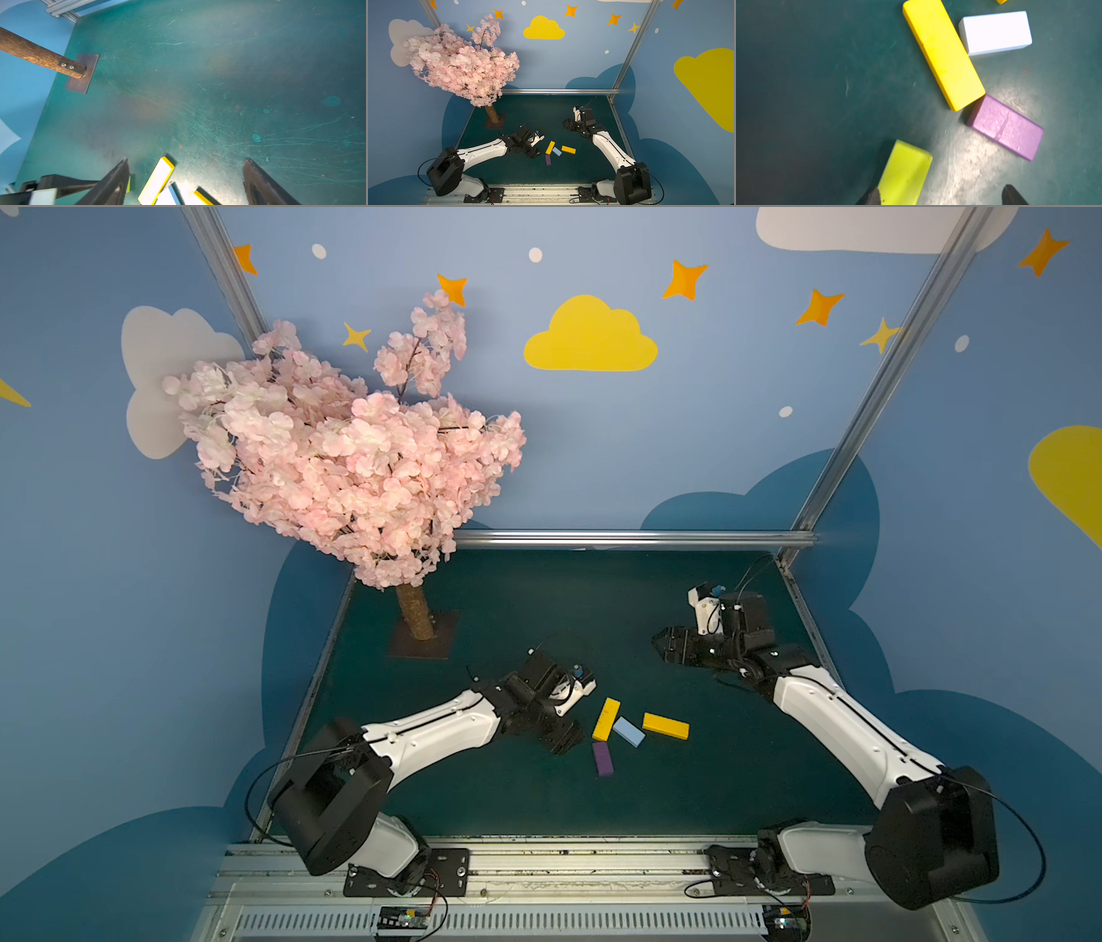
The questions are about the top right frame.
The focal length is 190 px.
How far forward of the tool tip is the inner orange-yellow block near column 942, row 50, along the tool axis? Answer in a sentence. The gripper's remaining advance to be level with the inner orange-yellow block near column 942, row 50 is 0.080 m.
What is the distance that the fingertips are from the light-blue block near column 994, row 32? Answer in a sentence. Measured at the fingertips, my distance to the light-blue block near column 994, row 32 is 0.117 m.
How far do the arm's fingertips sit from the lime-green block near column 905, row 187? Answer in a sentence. The gap from the gripper tips to the lime-green block near column 905, row 187 is around 0.048 m.
